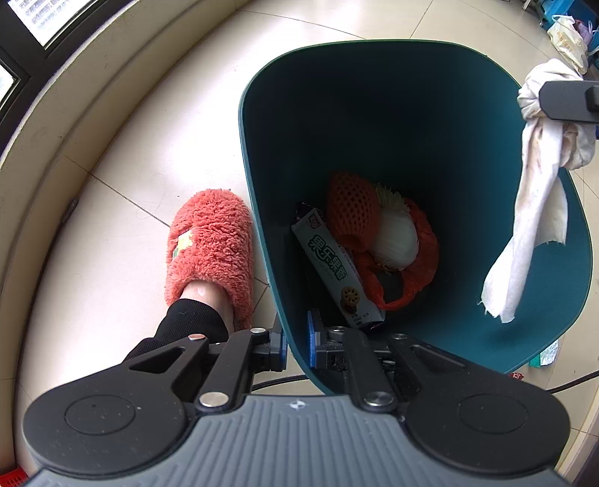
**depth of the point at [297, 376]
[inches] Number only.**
15.1

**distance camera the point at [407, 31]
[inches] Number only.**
21.3

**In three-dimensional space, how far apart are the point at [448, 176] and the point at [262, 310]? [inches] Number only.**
12.2

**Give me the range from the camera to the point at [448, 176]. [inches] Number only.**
10.7

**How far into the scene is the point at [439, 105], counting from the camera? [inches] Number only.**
7.8

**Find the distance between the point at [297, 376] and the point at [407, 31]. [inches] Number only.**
33.3

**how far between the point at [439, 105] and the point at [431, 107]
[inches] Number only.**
0.3

